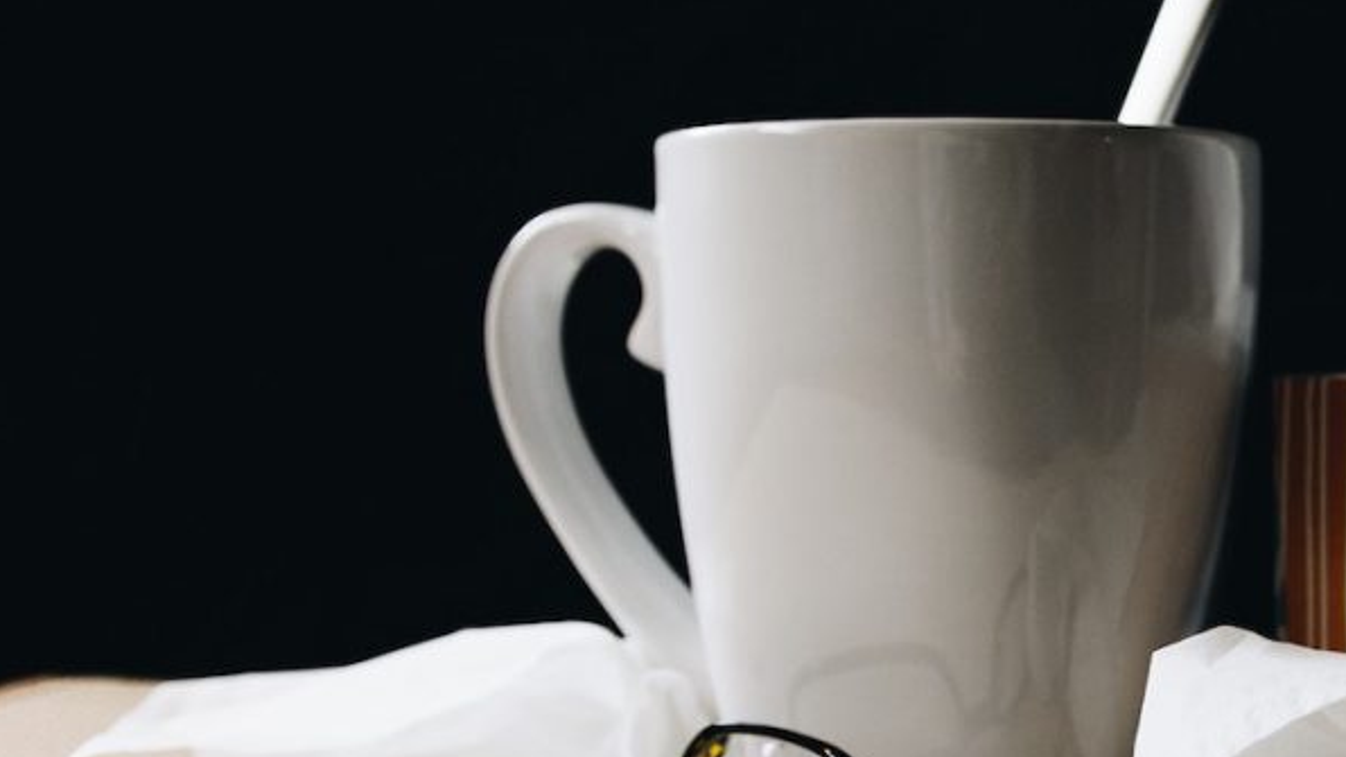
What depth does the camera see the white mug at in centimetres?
46.9
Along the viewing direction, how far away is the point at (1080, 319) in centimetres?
46.9
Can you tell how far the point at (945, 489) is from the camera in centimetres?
47.1
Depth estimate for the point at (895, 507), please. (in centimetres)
47.3
